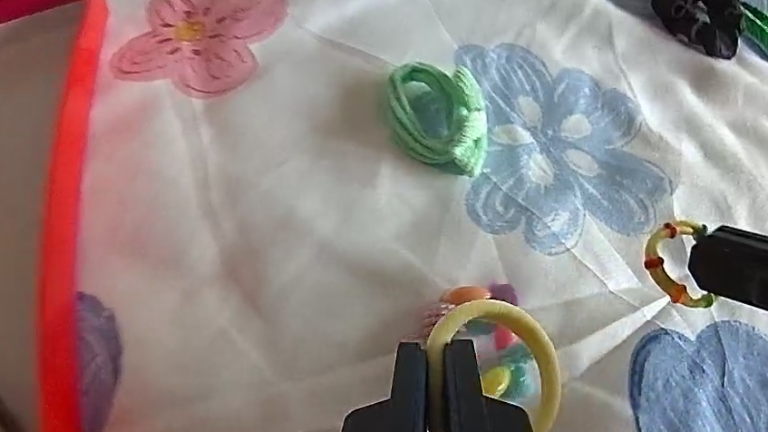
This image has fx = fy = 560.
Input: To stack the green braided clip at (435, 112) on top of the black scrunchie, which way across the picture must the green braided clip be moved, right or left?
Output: right
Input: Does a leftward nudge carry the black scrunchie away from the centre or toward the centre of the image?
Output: toward the centre
